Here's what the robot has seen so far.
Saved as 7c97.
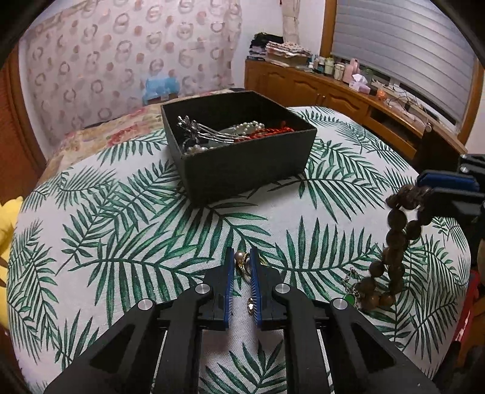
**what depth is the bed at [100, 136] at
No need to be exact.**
~84 centimeters.

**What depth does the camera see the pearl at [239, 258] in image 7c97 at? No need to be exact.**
~13 centimeters.

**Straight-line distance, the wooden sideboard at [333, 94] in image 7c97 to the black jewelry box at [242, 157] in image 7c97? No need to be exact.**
~135 centimeters.

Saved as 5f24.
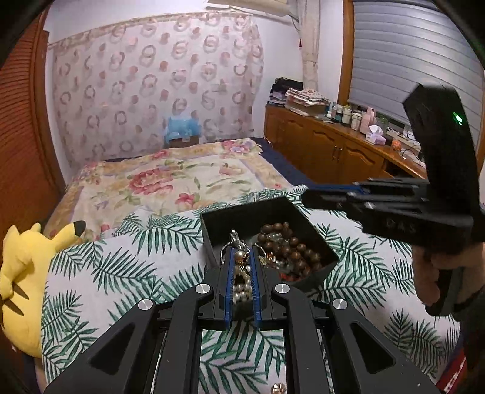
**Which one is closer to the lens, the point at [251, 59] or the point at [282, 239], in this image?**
The point at [282, 239].

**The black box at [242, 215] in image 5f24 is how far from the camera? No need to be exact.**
~26 centimeters.

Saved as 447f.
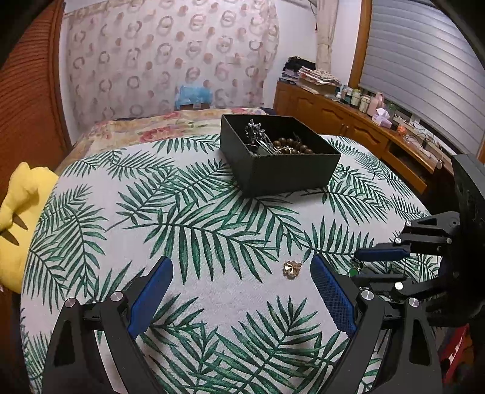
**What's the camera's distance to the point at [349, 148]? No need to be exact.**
~38 centimeters.

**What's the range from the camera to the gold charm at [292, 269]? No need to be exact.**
~15 centimeters.

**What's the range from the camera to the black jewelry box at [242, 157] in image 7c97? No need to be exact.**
~14 centimeters.

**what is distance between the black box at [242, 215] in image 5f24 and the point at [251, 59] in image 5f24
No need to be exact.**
~208 centimeters.

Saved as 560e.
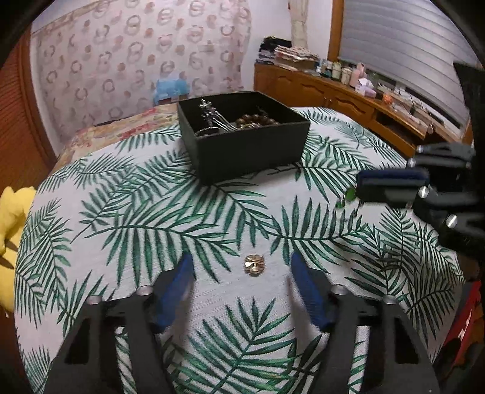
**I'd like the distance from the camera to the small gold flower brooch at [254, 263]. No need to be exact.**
~13 centimeters.

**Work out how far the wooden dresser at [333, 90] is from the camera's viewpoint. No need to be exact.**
~107 centimeters.

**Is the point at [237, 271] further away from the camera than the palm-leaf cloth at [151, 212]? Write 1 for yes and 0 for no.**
0

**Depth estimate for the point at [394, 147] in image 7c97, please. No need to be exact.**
~82 centimeters.

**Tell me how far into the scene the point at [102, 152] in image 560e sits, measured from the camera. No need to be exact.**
~24 centimeters.

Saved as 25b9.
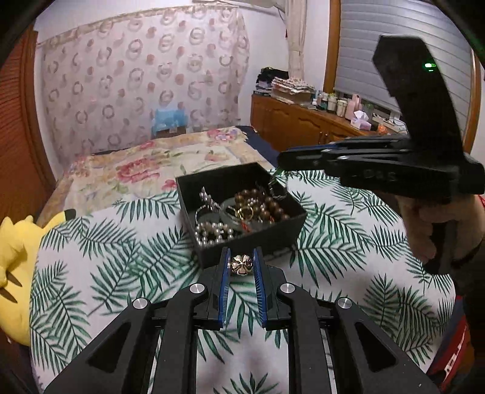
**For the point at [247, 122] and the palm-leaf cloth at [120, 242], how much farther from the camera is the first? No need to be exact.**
~196 centimeters.

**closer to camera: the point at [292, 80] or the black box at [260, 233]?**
The black box at [260, 233].

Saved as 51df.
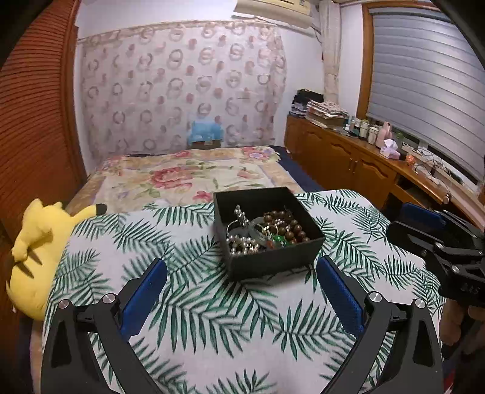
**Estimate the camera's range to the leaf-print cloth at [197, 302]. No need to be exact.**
~20 centimeters.

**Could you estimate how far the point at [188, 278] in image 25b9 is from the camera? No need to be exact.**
~19 centimeters.

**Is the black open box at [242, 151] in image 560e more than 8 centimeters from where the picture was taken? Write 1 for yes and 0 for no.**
1

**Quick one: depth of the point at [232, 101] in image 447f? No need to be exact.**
~187 centimeters.

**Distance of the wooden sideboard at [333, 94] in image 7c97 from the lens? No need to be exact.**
~104 centimeters.

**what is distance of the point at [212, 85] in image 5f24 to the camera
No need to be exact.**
~163 centimeters.

